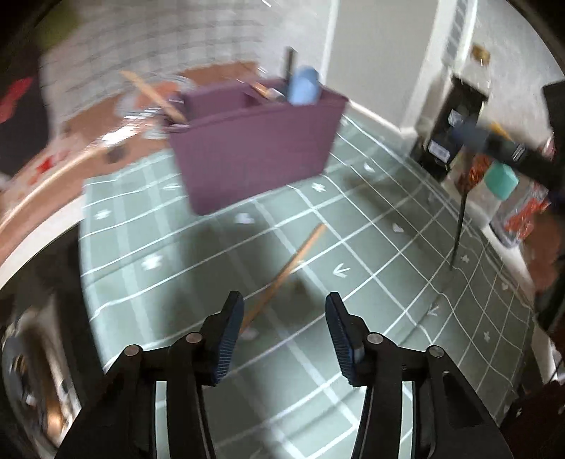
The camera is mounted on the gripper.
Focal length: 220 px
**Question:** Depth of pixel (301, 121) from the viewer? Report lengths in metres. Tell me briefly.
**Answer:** The camera sees pixel (301, 121) at a depth of 0.181 m.

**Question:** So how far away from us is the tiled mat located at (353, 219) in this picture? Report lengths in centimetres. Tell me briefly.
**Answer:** The range from the camera to the tiled mat located at (353, 219) is 22.9 cm.

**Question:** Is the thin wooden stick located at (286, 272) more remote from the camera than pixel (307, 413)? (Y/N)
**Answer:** Y

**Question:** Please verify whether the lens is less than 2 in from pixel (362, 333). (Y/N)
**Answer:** N

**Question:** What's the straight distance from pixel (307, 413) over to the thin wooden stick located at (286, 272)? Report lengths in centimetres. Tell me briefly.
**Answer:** Pixel (307, 413) and the thin wooden stick located at (286, 272) are 12.0 cm apart.

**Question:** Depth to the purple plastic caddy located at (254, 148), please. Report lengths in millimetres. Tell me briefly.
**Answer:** The purple plastic caddy located at (254, 148) appears at a camera distance of 179 mm.

